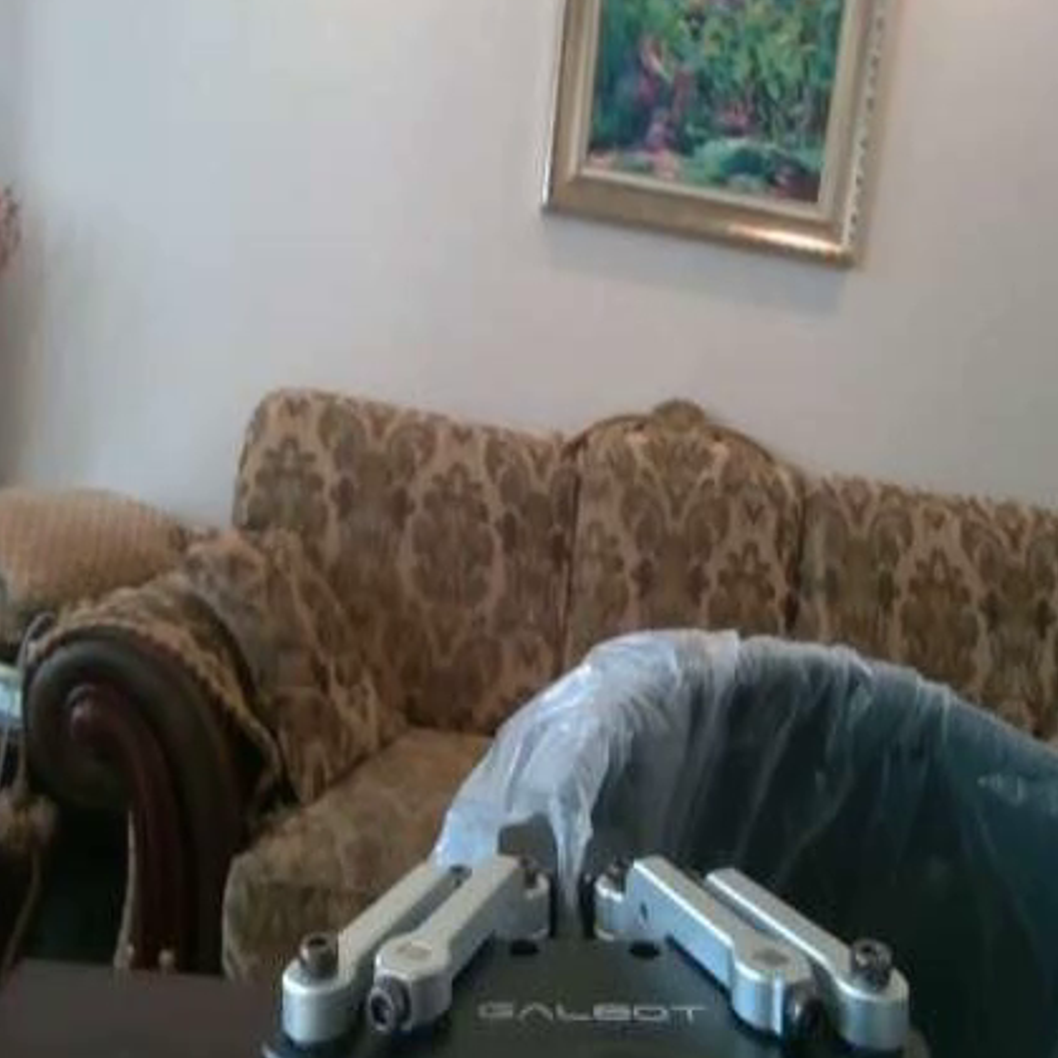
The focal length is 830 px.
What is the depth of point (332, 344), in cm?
210.3
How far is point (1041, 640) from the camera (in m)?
1.88
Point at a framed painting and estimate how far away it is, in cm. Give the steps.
Location: (718, 79)
Edges: (559, 79), (873, 113)
Span in the image = √((873 − 559)² + (113 − 79)²) = 316 px
Real span ≈ 80.2 cm
Distance = focal length × real span / span in the image = 830 × 80.2 / 316 = 210.7 cm
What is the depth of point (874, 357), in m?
2.17
